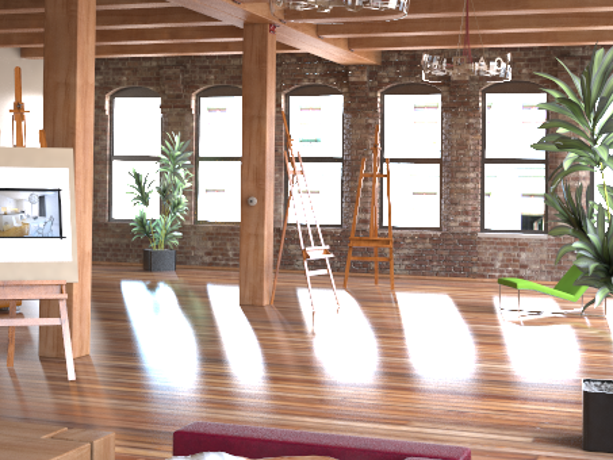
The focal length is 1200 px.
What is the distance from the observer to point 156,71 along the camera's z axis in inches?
732

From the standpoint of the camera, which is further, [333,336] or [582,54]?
[582,54]

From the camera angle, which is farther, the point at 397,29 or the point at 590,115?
the point at 397,29

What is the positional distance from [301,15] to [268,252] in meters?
6.25

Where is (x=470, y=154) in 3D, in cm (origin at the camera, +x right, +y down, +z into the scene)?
(231, -108, 1727)

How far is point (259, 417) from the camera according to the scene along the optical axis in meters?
6.93

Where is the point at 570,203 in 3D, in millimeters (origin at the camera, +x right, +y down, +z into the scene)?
(1375, -143, 6427)

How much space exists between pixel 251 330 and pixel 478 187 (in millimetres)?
7184

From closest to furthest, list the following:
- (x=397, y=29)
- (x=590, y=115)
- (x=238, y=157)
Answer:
(x=590, y=115) → (x=397, y=29) → (x=238, y=157)

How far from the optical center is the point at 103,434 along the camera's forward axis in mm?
3731

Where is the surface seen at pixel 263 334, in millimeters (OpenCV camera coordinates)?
(-388, 923, 10656)

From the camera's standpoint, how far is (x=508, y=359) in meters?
9.57

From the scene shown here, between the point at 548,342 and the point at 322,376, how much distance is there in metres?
2.94

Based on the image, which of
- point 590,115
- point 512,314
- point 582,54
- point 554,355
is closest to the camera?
point 590,115

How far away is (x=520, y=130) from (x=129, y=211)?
20.4ft

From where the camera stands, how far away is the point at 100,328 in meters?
10.8

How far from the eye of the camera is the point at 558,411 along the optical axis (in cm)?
740

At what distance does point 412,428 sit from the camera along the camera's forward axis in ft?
22.2

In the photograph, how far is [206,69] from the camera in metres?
18.3

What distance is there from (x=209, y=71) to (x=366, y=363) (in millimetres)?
10015

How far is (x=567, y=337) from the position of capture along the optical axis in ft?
36.2

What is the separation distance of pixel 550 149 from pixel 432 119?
1133 cm

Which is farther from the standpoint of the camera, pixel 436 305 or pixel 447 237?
pixel 447 237
